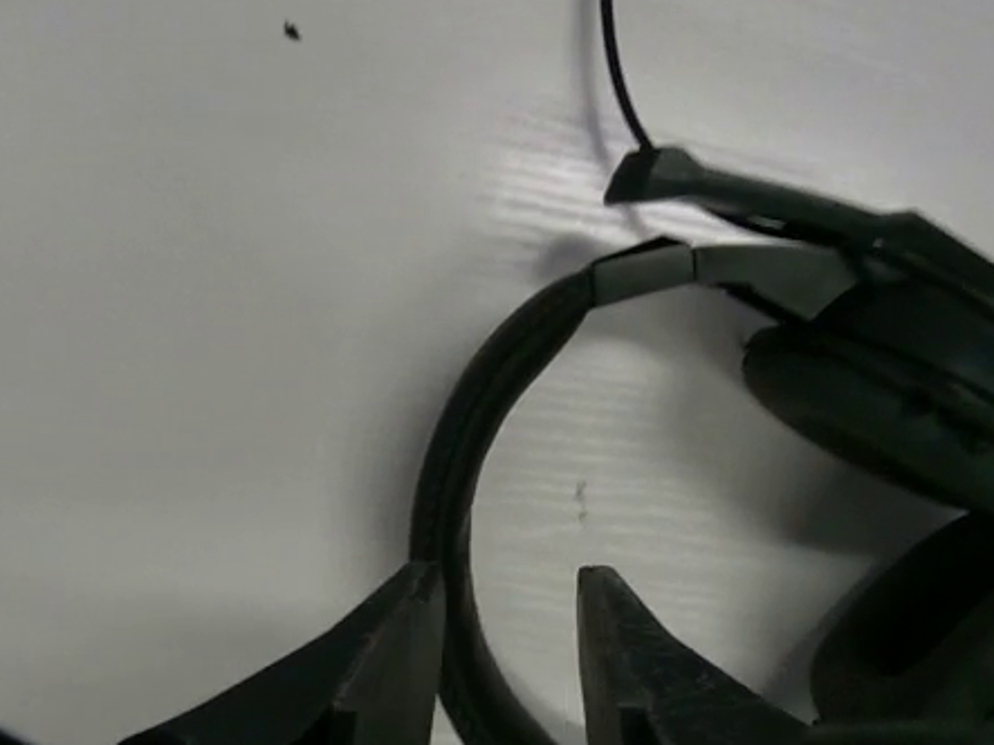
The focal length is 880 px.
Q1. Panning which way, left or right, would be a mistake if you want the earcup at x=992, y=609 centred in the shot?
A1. left

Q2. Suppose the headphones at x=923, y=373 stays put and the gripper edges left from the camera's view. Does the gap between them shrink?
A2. no

